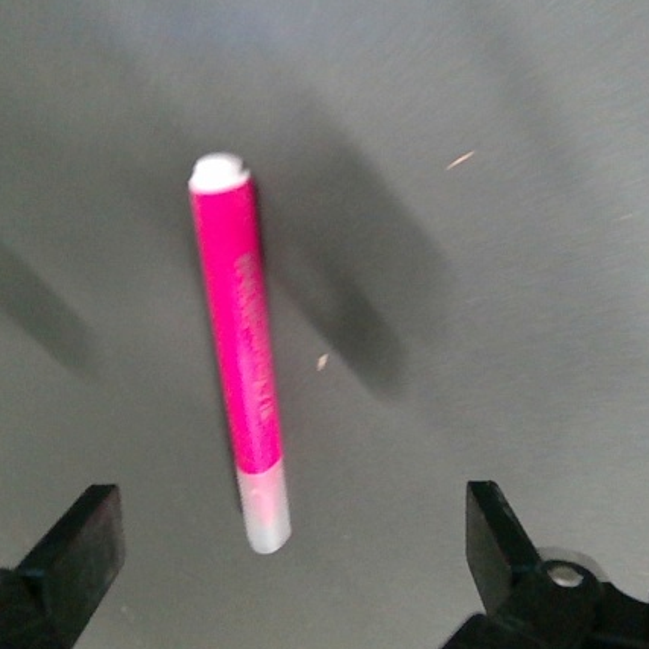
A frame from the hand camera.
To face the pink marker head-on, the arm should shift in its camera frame up.
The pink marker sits 16 cm from the camera.
